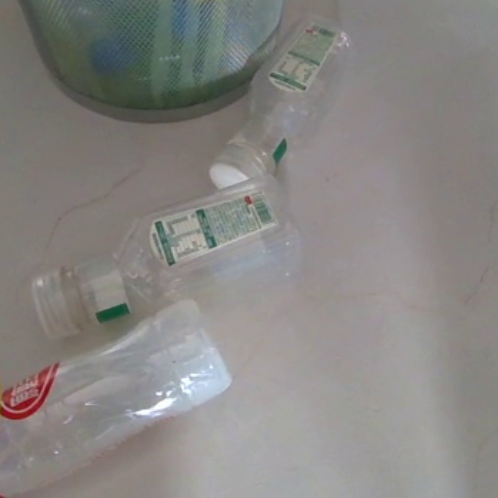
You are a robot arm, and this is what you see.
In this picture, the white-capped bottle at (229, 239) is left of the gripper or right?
left
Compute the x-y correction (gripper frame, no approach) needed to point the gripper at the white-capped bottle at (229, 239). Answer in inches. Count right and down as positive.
(-0.6, 4.4)
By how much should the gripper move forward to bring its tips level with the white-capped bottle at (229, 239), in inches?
8.4
